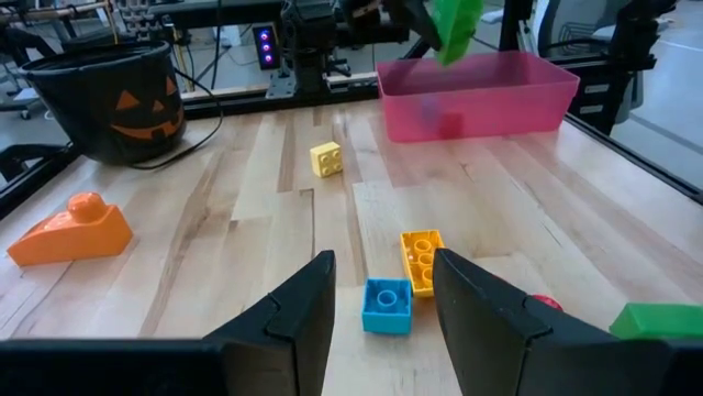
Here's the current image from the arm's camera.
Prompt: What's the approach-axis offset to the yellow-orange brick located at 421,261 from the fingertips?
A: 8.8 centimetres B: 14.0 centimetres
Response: B: 14.0 centimetres

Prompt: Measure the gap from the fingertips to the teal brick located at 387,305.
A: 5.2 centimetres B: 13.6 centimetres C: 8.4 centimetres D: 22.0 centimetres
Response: B: 13.6 centimetres

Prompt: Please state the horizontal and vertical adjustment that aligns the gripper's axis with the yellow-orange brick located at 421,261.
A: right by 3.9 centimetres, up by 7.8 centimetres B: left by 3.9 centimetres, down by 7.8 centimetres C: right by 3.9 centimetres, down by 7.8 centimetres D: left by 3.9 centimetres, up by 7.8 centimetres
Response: C: right by 3.9 centimetres, down by 7.8 centimetres

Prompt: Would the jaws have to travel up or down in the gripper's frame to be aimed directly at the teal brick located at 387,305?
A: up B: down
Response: B: down

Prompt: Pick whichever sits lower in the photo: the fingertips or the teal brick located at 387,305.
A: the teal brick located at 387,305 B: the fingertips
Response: A: the teal brick located at 387,305

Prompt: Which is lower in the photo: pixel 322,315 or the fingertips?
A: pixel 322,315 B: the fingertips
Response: A: pixel 322,315

